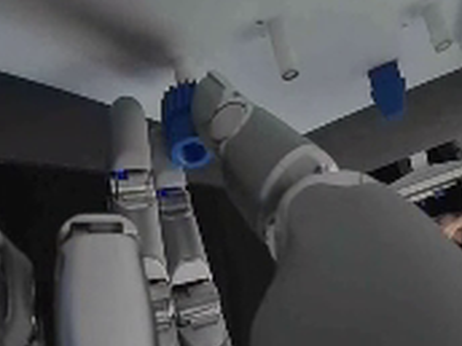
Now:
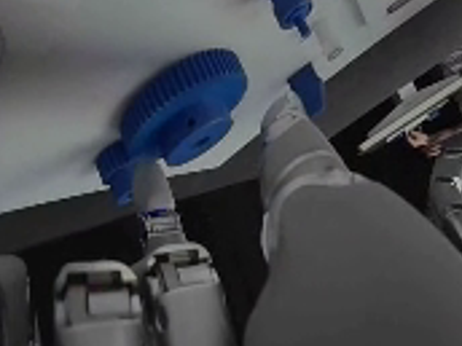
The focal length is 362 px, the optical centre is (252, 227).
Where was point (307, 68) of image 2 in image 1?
[392, 65]
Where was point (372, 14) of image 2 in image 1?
out of view
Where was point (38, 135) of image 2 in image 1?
out of view
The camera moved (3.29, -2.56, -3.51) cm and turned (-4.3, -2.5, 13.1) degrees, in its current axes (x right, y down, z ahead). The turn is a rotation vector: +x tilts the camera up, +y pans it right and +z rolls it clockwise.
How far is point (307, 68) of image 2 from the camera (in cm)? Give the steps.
In image 1: (392, 65)
Lens distortion: too large to triangulate
Estimated depth ≈ 21.2 cm
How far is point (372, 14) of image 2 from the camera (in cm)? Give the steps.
In image 1: out of view, so can't triangulate
Estimated depth ≈ 16.9 cm
